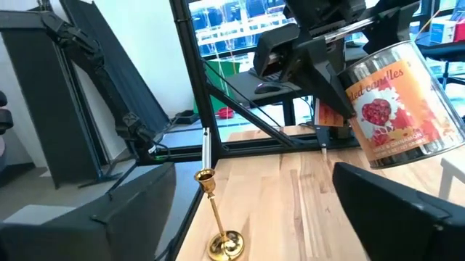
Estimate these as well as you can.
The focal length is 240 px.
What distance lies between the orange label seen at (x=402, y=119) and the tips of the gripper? Measured at the fingertips, my distance to the orange label seen at (x=402, y=119) is 14.1 centimetres.
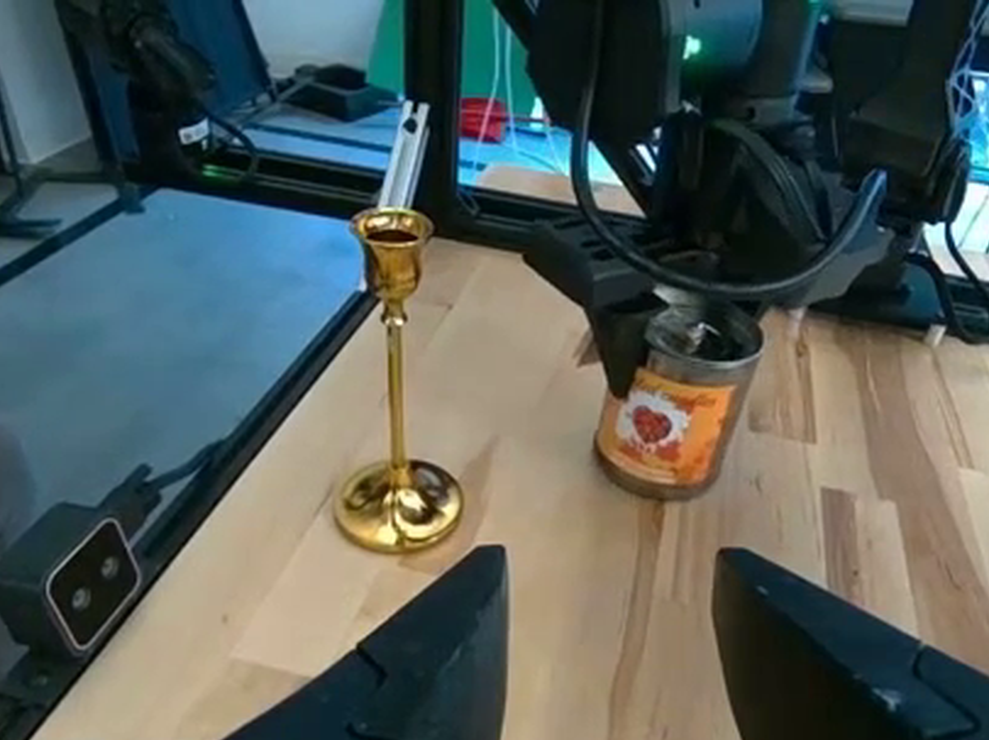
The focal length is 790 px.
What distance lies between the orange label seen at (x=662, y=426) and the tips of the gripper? Measured at the fingertips, my distance to the orange label seen at (x=662, y=426) is 31.2 centimetres.
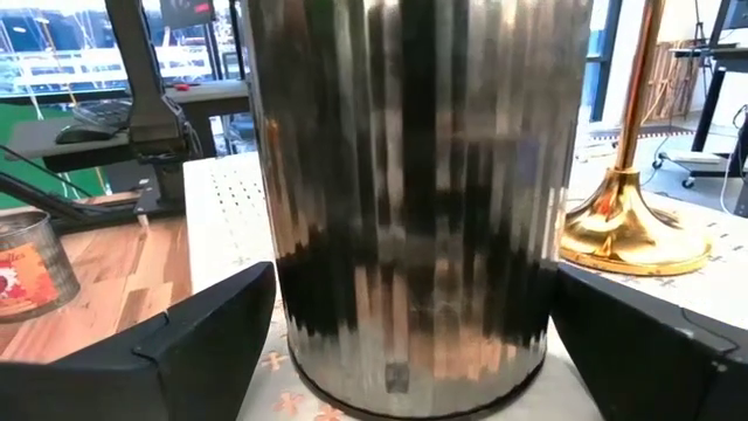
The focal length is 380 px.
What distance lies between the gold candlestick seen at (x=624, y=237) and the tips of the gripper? Measured at the fingertips, my distance to the gold candlestick seen at (x=624, y=237) is 8.6 centimetres.
